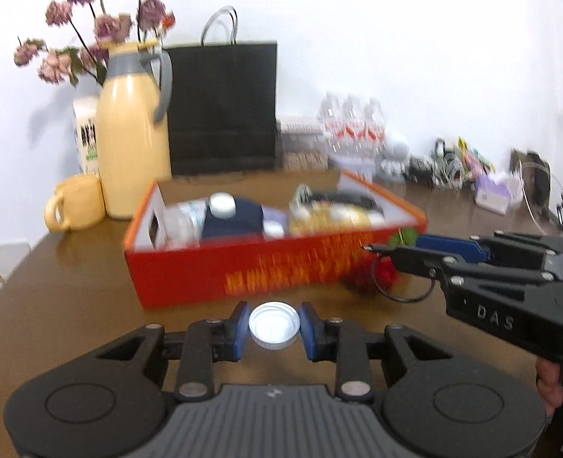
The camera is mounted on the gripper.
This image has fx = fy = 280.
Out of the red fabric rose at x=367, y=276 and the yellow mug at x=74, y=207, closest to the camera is the red fabric rose.
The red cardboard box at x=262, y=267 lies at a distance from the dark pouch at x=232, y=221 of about 0.081 m.
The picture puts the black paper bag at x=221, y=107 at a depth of 0.539 m.
